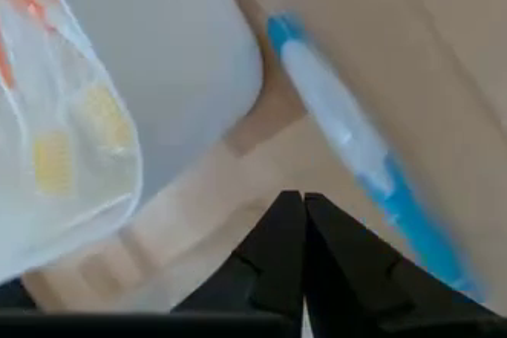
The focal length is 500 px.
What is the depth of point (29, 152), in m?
0.238
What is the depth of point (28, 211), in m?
0.238
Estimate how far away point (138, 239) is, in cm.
23.8
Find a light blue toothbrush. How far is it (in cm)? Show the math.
Position in the image: (366, 162)
Edge pixels: (355, 173), (389, 148)
Span in pixels = √((389 - 355)² + (173 - 148)²) = 42 px
True span ≈ 1.5 cm
Depth = focal length · true span / span in pixels = 500 · 1.5 / 42 = 17.9 cm
